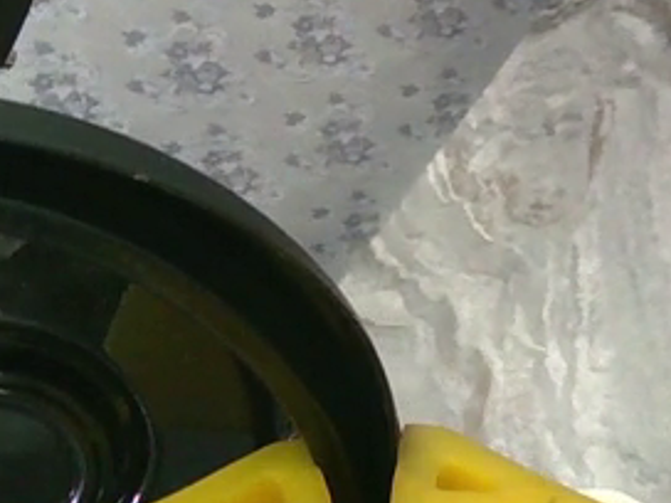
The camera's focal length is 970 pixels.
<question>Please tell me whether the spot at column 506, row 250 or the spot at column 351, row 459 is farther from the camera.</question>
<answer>spot at column 506, row 250</answer>
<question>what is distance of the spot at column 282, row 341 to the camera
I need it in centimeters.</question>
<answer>7.9</answer>
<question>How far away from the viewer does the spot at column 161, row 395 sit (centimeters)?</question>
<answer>9.8</answer>
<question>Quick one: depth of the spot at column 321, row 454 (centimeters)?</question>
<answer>8.4</answer>
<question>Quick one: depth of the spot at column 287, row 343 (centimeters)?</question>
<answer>7.9</answer>
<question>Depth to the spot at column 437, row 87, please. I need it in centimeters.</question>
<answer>69.9</answer>
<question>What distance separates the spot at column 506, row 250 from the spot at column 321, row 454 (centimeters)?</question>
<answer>50.5</answer>
